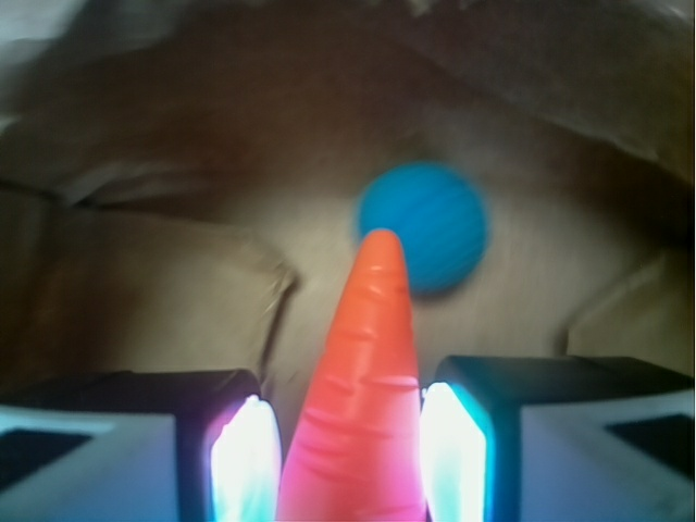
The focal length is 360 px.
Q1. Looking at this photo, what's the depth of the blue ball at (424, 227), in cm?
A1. 11.2 cm

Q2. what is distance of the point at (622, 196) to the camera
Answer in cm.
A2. 11.3 cm

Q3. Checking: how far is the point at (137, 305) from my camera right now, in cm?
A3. 14.0 cm

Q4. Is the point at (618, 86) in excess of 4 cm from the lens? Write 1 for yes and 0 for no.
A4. 1

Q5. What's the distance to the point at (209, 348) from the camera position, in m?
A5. 0.133 m

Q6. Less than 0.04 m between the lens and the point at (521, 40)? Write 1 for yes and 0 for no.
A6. 0

